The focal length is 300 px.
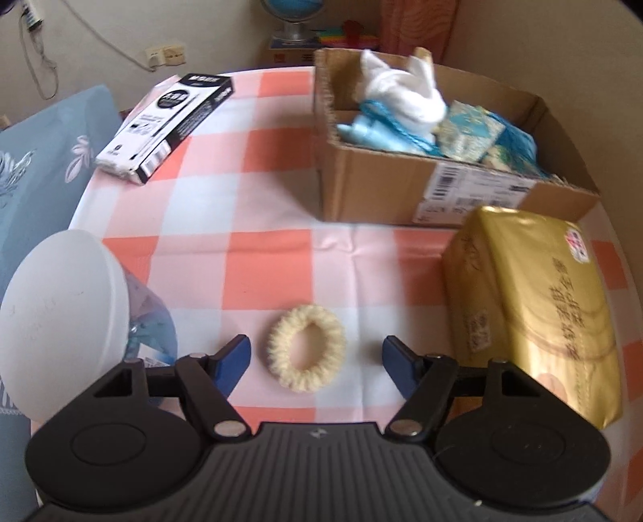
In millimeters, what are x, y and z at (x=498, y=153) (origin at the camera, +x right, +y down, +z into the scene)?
(153, -98, 205)

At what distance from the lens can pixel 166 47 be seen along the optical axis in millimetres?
807

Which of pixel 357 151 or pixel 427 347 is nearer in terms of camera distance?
pixel 357 151

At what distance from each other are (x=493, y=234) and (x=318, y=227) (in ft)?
0.372

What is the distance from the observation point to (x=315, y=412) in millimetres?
149

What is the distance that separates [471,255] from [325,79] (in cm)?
14.1

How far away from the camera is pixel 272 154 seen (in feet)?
0.768

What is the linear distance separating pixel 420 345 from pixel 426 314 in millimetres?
21

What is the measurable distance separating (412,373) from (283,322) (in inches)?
3.24

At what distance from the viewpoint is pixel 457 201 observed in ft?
0.563

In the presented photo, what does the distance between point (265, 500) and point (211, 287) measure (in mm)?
155

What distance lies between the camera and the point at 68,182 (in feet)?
1.495

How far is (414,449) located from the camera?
0.053 m

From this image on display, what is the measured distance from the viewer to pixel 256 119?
257 millimetres

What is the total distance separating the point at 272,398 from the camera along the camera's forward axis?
5.99 inches

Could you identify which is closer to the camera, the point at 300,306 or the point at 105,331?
the point at 105,331

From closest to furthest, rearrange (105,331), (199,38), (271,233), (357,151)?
(105,331), (357,151), (271,233), (199,38)

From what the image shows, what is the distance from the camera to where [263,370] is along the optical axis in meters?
0.159

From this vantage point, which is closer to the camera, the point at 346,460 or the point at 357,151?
the point at 346,460

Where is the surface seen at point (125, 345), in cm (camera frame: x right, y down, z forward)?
(-8.2, 3.2, 10.6)

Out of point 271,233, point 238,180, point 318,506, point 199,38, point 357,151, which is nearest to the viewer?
point 318,506

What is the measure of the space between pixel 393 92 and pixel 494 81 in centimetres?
15.4

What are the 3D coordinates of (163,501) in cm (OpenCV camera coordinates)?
(-2.7, 4.1, 3.5)
